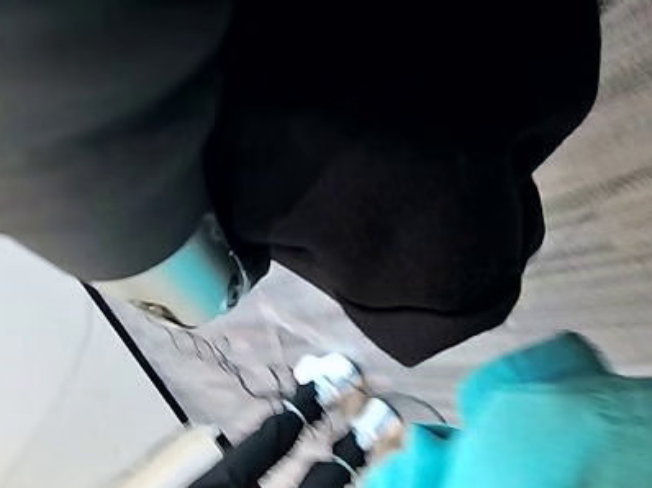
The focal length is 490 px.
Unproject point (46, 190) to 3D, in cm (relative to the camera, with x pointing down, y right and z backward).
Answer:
(-0.8, -4.4, -7.7)

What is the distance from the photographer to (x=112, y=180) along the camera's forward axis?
0.265 feet

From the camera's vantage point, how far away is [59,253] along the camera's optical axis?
0.304ft

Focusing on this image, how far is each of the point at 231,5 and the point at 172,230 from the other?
0.147ft

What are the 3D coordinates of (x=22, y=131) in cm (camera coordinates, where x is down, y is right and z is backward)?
(-1.5, -4.2, -6.7)

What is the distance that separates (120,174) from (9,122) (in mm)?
18

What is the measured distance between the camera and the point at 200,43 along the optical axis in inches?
2.85

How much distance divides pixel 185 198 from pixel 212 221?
0.019 m

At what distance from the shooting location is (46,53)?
0.060 m

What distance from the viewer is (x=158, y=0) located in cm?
6.4

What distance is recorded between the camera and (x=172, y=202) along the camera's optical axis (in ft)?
0.306

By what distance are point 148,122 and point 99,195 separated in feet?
0.053

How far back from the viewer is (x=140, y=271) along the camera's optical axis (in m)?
0.107

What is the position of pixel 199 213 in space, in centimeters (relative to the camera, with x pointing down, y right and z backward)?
(-0.7, -2.8, -10.8)

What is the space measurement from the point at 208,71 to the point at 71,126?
0.073 ft

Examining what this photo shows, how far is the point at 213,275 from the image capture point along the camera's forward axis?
13.1cm

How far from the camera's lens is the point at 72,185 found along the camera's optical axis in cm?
7.8

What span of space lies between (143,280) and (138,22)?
62mm
